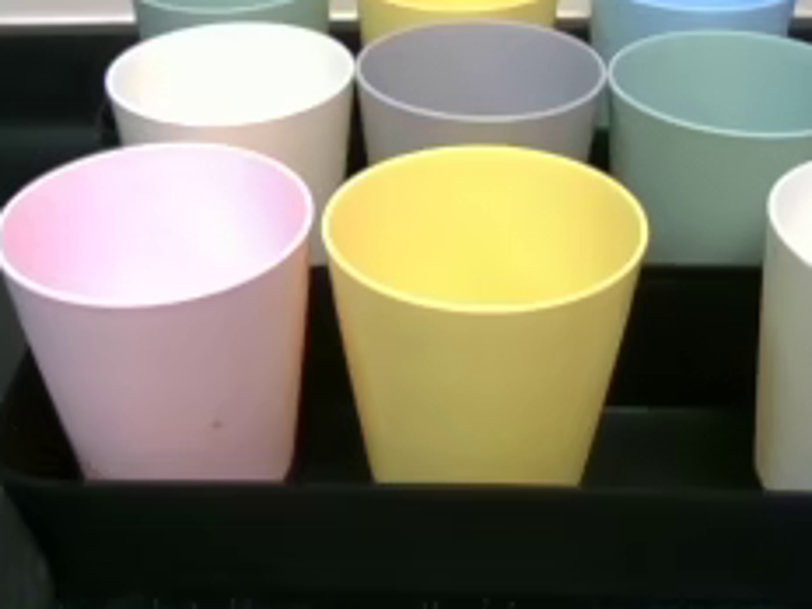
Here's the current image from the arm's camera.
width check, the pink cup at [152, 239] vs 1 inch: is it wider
Yes
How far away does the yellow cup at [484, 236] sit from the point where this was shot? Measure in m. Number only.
0.302
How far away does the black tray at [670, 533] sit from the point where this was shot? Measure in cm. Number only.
26.5
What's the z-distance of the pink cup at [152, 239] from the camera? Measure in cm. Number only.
30.0
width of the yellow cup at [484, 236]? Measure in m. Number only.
0.063
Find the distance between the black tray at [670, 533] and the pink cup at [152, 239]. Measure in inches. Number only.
5.9
